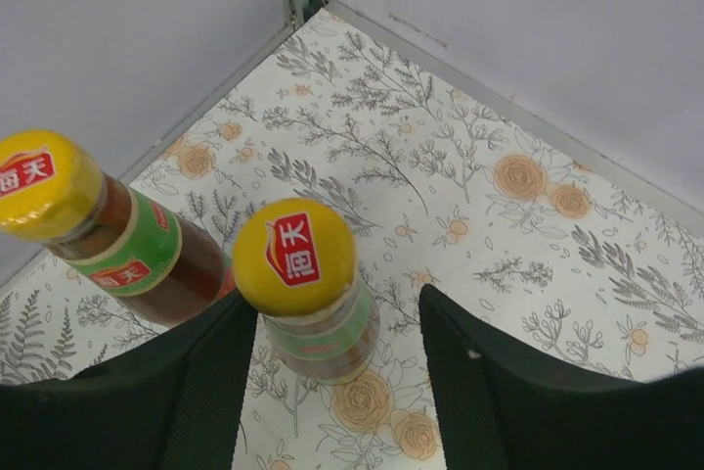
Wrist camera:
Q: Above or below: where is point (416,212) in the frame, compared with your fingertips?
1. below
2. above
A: 2
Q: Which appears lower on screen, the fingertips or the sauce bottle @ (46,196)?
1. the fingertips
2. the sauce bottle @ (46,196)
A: 1
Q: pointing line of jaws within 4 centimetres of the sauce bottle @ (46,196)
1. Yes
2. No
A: 2
